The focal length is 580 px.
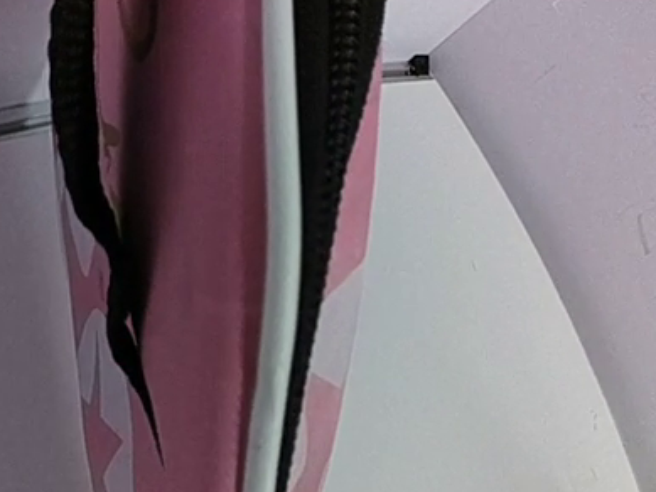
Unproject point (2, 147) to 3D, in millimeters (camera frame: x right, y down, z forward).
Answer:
(-182, -59, 286)

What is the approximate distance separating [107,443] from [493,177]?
509 millimetres

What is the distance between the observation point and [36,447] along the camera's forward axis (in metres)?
0.229

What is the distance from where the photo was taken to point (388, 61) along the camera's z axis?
632mm

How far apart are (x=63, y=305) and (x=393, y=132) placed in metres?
0.358

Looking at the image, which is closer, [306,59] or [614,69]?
[306,59]

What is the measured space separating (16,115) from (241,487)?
0.326 m

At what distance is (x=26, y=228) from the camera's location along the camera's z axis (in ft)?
0.902

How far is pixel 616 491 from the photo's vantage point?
548mm

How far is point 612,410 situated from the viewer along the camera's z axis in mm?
629

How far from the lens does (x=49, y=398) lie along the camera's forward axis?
24.3cm

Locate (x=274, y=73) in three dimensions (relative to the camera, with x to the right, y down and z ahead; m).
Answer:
(-0.005, -0.017, 0.055)

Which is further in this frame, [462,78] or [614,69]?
[462,78]

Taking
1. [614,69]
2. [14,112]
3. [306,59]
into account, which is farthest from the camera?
[614,69]

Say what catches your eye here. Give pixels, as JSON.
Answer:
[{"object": "bag", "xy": [194, 302]}]

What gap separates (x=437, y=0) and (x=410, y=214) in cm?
22.4

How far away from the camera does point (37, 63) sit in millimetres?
292

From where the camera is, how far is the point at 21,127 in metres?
0.305
